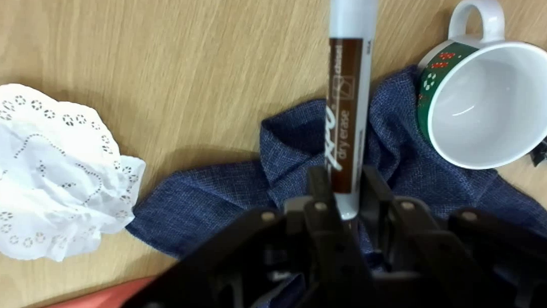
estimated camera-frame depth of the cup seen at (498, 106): 15.4 inches
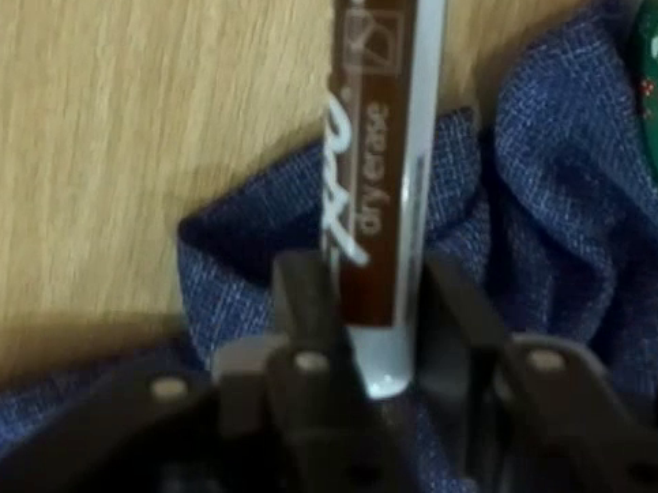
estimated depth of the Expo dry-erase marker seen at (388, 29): 5.5 inches
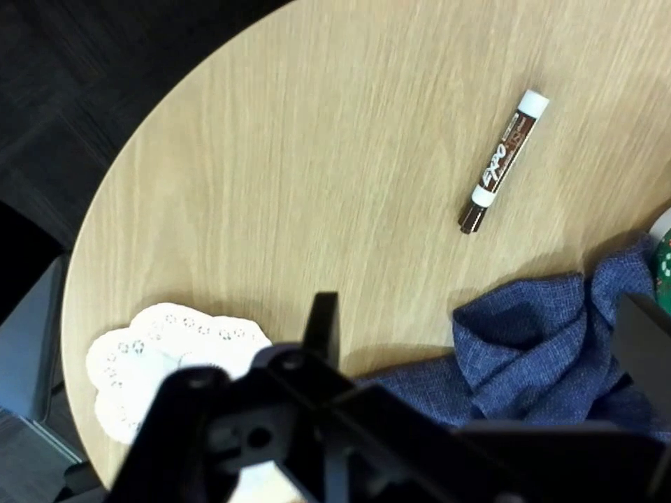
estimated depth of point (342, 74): 14.9 inches
